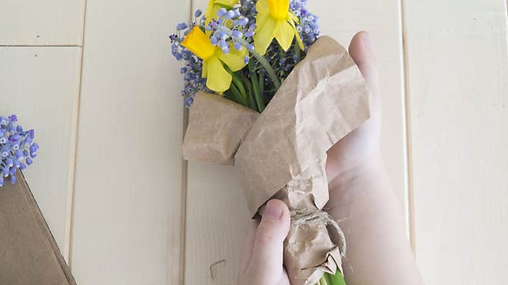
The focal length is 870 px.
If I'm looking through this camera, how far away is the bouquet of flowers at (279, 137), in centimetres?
50.4 cm
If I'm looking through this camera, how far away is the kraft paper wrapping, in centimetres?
50.3 cm
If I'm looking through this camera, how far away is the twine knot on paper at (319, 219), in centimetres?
51.5 cm
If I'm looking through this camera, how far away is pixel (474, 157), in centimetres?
57.3 cm
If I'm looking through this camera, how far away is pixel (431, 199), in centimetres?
56.6 cm
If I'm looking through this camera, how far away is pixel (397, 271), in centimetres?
52.8 cm
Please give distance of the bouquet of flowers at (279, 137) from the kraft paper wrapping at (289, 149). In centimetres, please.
0.9 cm
